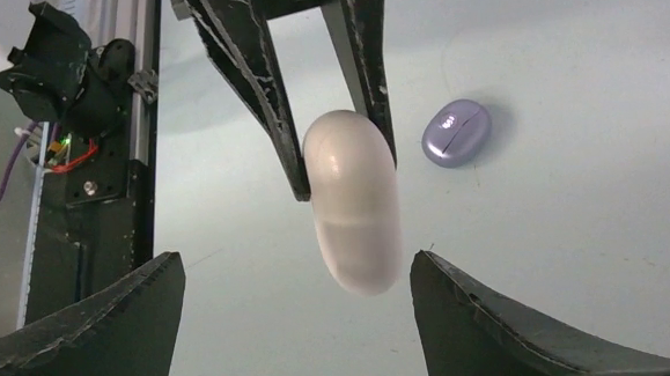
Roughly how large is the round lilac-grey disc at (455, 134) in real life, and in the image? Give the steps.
Real span ≈ 6.2 cm
Edges: (436, 162), (477, 104)
Apparent span = √((477 - 436)² + (162 - 104)²) = 71 px
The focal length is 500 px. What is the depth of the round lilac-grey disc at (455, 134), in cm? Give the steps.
Depth = focal length · real span / apparent span = 500 · 6.2 / 71 = 43.7 cm
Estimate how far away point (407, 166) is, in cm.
44.8
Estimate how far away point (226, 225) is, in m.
0.477
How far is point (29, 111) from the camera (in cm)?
46.0
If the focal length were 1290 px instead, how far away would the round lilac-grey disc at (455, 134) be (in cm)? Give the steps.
Depth = focal length · real span / apparent span = 1290 · 6.2 / 71 = 112.6 cm
